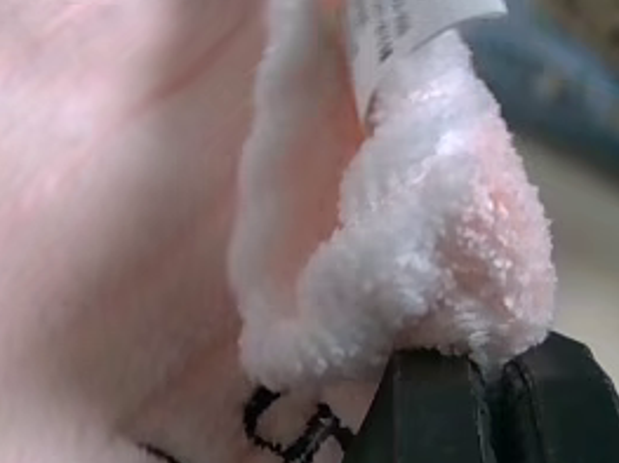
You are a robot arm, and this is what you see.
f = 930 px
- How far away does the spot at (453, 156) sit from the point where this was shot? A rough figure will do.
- 9 cm
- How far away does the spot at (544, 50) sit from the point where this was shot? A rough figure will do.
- 31 cm
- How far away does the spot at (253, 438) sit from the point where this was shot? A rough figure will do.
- 11 cm
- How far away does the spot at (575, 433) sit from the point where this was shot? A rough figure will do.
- 7 cm
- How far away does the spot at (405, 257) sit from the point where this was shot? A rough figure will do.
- 8 cm
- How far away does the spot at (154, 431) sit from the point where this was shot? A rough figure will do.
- 10 cm
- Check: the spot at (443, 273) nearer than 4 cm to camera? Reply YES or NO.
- NO
